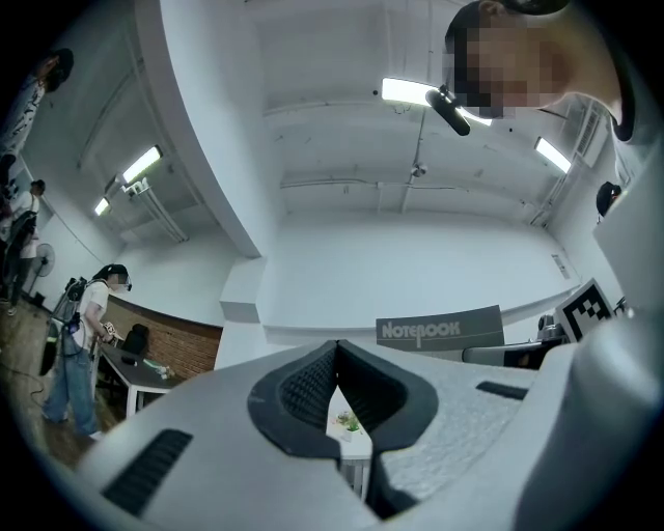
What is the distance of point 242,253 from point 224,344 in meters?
0.938

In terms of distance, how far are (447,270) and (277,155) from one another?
8.341 ft

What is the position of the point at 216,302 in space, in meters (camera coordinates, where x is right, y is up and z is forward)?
(-1.341, -0.444, 1.520)

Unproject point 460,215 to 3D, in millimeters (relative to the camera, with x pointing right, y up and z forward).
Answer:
(2053, 789, 2069)

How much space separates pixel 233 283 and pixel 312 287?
79.5 centimetres

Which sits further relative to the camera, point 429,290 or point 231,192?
point 429,290

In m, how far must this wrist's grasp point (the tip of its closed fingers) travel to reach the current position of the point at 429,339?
0.186

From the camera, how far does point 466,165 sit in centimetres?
165.7

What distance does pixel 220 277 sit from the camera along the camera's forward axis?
1.725m

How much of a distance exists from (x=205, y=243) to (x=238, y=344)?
6.278ft

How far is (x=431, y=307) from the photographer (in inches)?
50.96

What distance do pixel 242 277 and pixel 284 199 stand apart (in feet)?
4.251

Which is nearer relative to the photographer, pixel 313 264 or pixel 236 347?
pixel 236 347

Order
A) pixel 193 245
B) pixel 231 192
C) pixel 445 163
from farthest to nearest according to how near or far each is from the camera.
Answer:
pixel 193 245
pixel 445 163
pixel 231 192

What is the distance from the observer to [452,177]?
1852mm

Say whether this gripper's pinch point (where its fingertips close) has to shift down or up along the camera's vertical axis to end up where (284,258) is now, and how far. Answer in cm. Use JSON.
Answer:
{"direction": "up", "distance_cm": 11.1}

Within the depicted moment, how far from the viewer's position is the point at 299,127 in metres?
1.528

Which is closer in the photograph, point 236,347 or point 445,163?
point 236,347

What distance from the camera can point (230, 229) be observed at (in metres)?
1.268

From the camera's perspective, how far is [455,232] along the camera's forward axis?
1.847 meters

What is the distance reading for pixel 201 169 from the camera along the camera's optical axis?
793 millimetres

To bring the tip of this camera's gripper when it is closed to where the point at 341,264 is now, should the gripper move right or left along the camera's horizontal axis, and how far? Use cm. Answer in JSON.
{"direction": "right", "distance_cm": 8.2}

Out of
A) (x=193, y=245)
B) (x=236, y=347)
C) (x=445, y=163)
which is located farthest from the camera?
(x=193, y=245)

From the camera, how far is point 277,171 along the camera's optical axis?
1843 mm

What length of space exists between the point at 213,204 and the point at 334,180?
1.449 meters

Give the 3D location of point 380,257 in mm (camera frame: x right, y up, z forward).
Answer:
(518, 67, 1687)

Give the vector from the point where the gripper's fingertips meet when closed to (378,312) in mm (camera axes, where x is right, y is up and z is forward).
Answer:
(388, -382, 1212)
